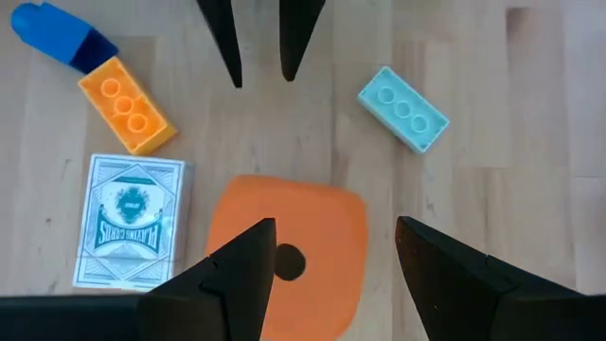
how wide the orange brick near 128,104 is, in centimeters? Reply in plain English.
The estimated width of the orange brick near 128,104 is 3.2 cm.
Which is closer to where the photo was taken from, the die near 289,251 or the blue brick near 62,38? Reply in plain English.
Comparing the die near 289,251 with the blue brick near 62,38, the nearer to the camera is the die.
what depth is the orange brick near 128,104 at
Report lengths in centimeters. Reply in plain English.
Looking through the camera, the orange brick near 128,104 is about 21.6 cm away.
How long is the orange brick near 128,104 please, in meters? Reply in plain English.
At full length, the orange brick near 128,104 measures close to 0.067 m.
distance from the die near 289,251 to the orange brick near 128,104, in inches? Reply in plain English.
The 3D distance between the die near 289,251 and the orange brick near 128,104 comes to 6.3 in.
